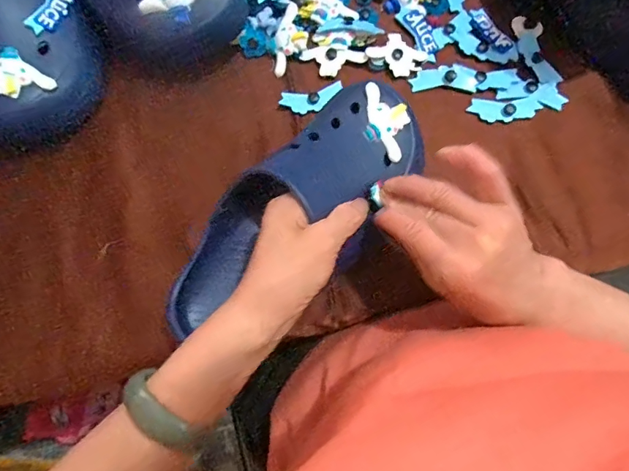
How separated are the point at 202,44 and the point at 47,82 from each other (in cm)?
13.9

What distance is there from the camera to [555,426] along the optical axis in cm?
20.1

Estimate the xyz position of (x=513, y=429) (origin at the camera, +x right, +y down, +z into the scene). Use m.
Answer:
(0.091, 0.089, 0.205)

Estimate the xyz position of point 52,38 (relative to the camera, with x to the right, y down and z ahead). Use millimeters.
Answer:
(-228, -171, 388)

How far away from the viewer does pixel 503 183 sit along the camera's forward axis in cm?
28.0

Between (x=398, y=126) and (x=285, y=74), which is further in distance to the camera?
(x=285, y=74)

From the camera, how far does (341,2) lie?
431mm

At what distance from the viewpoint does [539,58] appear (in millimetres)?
420

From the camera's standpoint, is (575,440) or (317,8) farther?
(317,8)

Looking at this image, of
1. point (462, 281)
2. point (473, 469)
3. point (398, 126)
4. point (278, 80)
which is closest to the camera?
point (473, 469)

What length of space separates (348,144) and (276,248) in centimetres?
11.3

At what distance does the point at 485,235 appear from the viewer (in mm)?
269

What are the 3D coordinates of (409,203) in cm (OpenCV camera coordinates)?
(6.7, -2.2, 31.5)

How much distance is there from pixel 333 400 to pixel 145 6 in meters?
0.348

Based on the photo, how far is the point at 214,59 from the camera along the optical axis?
1.418ft

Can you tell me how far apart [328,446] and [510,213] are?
17.4 centimetres

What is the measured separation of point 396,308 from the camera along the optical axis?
1.212 ft

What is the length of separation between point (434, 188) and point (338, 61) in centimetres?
19.3

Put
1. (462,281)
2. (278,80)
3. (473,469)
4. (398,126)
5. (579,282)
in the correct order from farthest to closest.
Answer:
(278,80) → (398,126) → (579,282) → (462,281) → (473,469)

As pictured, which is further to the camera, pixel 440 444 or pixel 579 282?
pixel 579 282

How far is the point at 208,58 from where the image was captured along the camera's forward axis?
431 mm

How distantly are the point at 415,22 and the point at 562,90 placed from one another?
15.2 centimetres

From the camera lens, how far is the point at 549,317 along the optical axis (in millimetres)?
284
